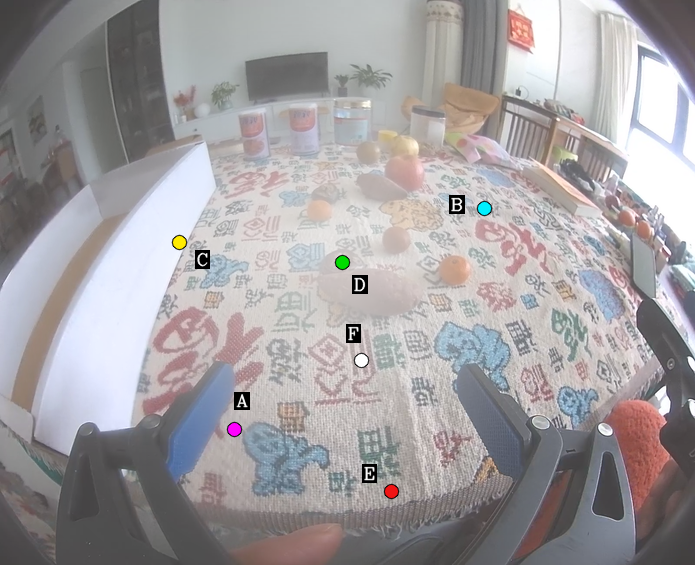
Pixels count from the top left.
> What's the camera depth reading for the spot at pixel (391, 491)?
Approx. 13.7 cm.
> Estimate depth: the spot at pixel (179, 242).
Approx. 30.2 cm.
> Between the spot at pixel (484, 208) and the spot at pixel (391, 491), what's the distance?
Approx. 39.5 cm.
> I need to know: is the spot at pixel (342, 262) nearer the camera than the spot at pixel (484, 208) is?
Yes.
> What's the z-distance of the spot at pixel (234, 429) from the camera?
Approx. 16.6 cm.
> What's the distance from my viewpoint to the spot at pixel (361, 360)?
Approx. 21.0 cm.
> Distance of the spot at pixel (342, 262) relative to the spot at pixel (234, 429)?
Approx. 17.6 cm.
